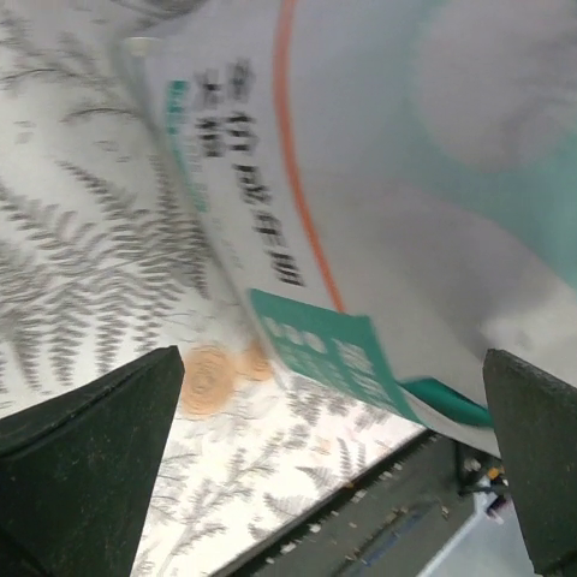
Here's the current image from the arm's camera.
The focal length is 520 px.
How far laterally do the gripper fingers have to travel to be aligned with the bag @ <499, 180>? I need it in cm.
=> 4.1 cm right
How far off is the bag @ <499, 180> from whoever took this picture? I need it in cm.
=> Approximately 12.4 cm
